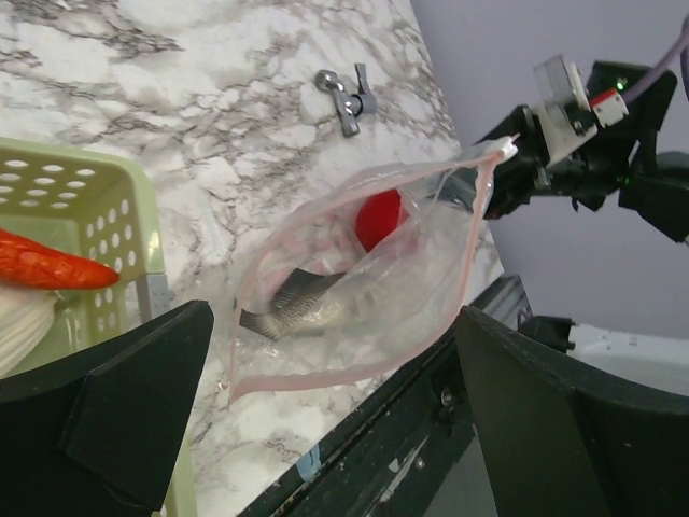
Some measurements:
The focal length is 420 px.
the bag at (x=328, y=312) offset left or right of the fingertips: Left by 0.4 in
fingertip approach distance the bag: 4.8 in
